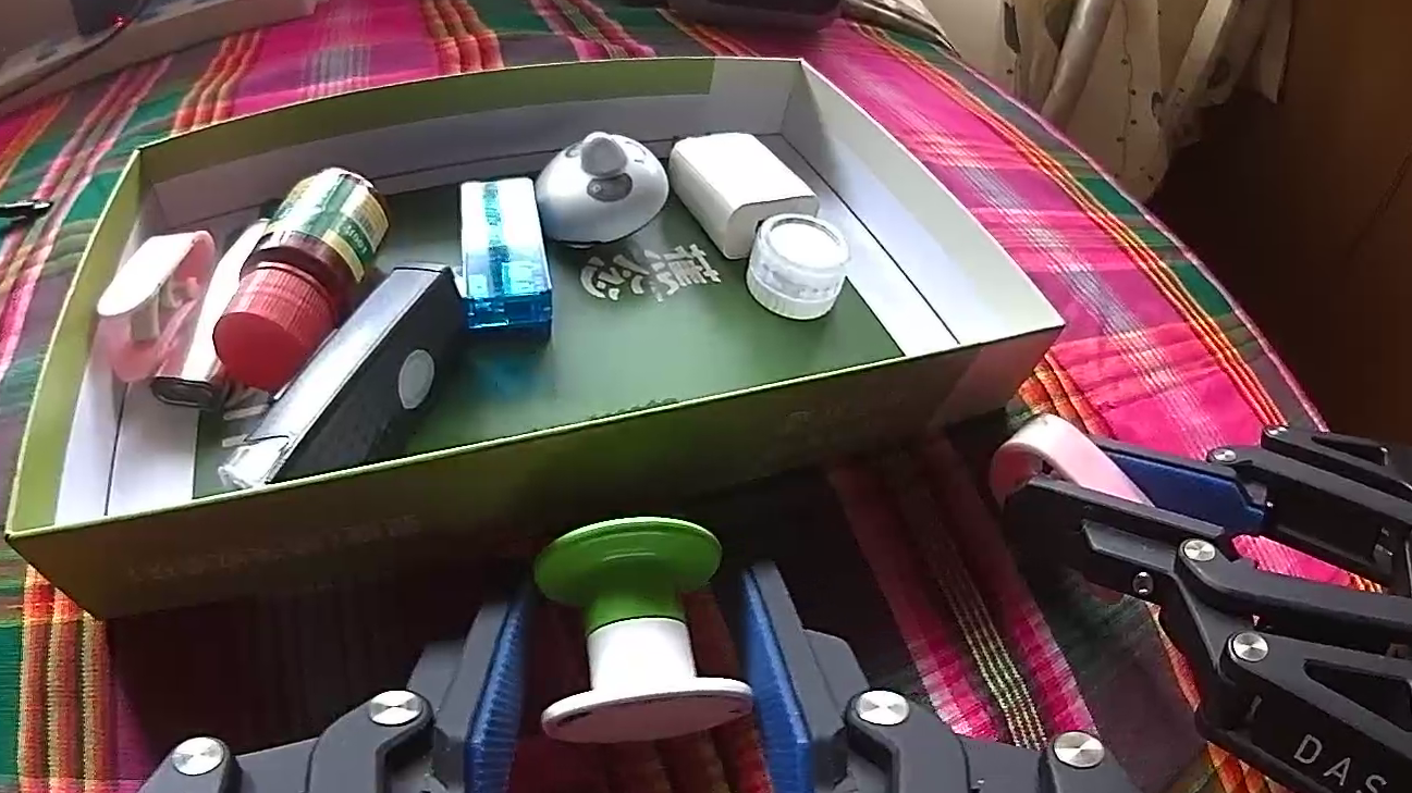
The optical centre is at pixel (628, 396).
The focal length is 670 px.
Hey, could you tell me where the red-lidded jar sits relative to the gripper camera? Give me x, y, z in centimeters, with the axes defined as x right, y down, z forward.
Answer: -7.4, -2.7, 13.4
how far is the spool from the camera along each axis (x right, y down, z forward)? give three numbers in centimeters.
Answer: 0.1, 3.7, 9.9
